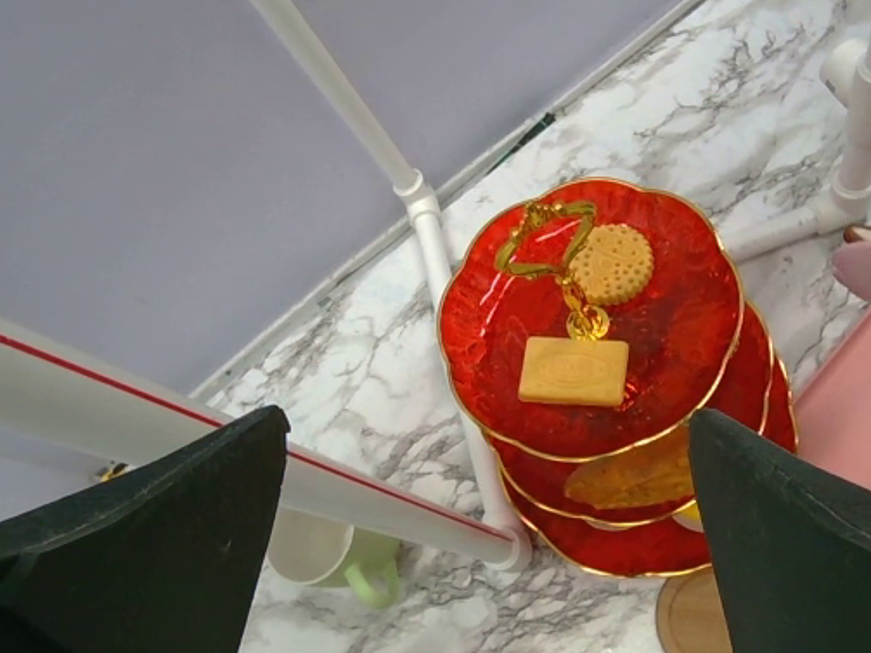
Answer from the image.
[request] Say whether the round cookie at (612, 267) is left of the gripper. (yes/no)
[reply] no
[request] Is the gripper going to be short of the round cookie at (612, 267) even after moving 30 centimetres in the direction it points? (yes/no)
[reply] no
